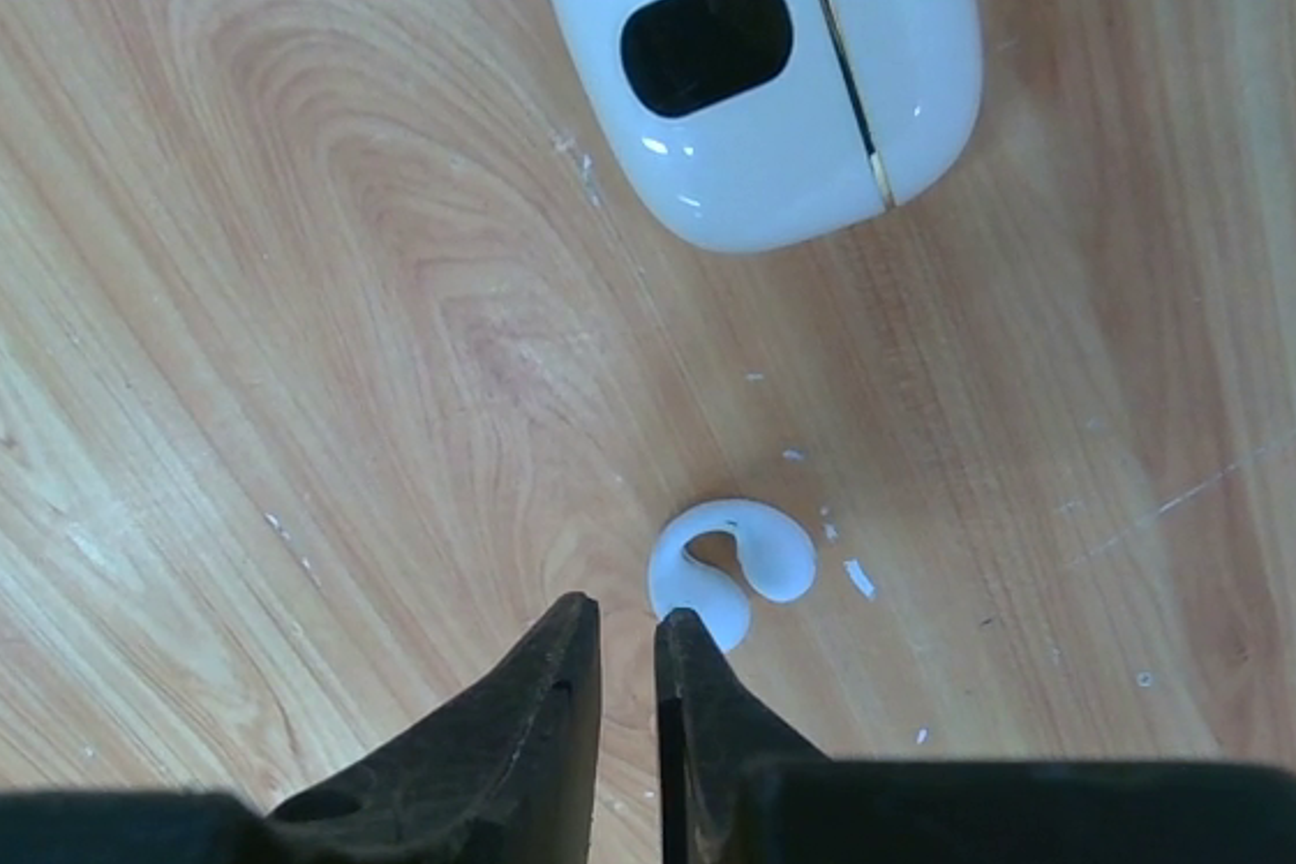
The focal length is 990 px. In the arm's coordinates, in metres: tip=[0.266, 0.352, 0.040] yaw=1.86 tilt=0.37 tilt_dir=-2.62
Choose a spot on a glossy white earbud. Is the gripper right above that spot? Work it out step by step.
Glossy white earbud: pixel (772, 541)
Where the gripper would land: (643, 532)
Gap right in the picture ≈ 0.022 m
Gap up in the picture ≈ 0.001 m
Picture right, in the arm's axes = (cos(yaw), sin(yaw)) = (cos(1.86), sin(1.86)) = (-0.285, 0.958)
Picture up, in the arm's axes = (-sin(yaw), cos(yaw)) = (-0.958, -0.285)
Move = gap right × picture right + gap up × picture up = 0.022 × (-0.285, 0.958) + 0.001 × (-0.958, -0.285) = (-0.007, 0.021) m
New position = tip + move = (0.266, 0.352) + (-0.007, 0.021) = (0.259, 0.373) m
Length of the move = √((-0.007)² + 0.021²) = 0.022 m
Lined up (within 0.02 m)? 0.022 ≥ 0.02, so no
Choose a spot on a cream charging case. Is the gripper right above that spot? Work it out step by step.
Cream charging case: pixel (779, 61)
Where the gripper would land: (643, 532)
Gap right in the picture ≈ 0.020 m
Gap up in the picture ≈ 0.077 m
Picture right, in the arm's axes = (cos(yaw), sin(yaw)) = (cos(1.86), sin(1.86)) = (-0.285, 0.958)
Picture up, in the arm's axes = (-sin(yaw), cos(yaw)) = (-0.958, -0.285)
Move = gap right × picture right + gap up × picture up = 0.020 × (-0.285, 0.958) + 0.077 × (-0.958, -0.285) = (-0.079, -0.003) m
New position = tip + move = (0.266, 0.352) + (-0.079, -0.003) = (0.187, 0.349) m
Length of the move = √((-0.079)² + (-0.003)²) = 0.079 m
Lined up (within 0.02 m)? 0.079 ≥ 0.02, so no
